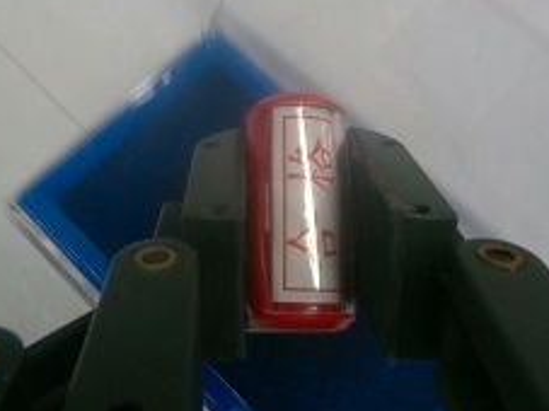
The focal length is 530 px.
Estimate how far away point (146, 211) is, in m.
0.155
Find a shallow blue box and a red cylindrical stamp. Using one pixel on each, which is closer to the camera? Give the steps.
Shallow blue box: pixel (315, 383), depth ≈ 14.2 cm
Red cylindrical stamp: pixel (296, 233), depth ≈ 8.7 cm
Compare the depths: 8.7 < 14.2
Answer: red cylindrical stamp
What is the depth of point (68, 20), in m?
0.193
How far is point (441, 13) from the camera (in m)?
0.204
